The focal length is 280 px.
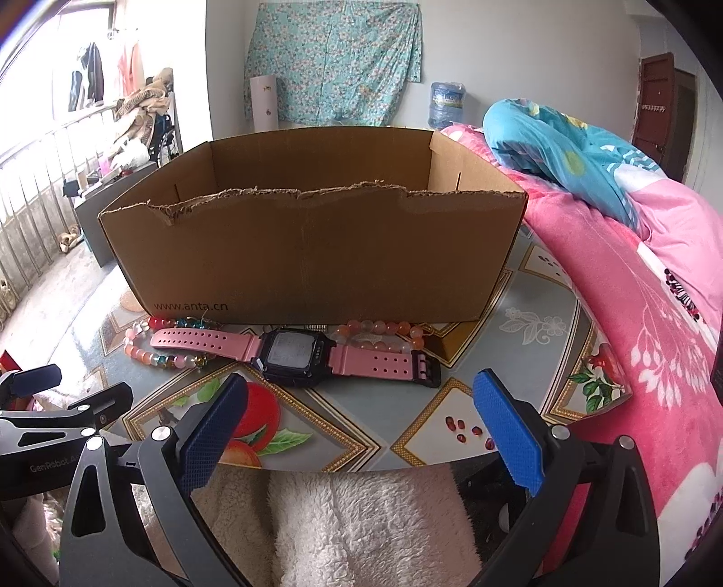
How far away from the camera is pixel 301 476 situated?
138 mm

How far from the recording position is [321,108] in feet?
5.954

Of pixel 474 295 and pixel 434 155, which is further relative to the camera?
pixel 434 155

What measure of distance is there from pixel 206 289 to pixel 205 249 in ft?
0.127

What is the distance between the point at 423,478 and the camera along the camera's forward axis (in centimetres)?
14.1

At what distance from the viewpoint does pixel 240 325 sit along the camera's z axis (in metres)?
0.215

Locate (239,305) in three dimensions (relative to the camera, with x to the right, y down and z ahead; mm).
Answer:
(-90, 5, 198)

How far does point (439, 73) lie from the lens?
5.050 ft

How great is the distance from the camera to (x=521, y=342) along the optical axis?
194 millimetres

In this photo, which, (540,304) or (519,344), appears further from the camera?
(540,304)

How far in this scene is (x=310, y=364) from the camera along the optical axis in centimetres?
17.3

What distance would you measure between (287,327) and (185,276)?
0.087 m

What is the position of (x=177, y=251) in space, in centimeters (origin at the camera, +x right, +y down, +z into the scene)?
(-12.4, -3.3, 16.0)

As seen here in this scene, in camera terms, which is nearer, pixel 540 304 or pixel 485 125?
pixel 540 304

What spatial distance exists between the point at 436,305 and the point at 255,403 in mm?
147

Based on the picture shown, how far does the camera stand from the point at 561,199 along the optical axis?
1.176 ft
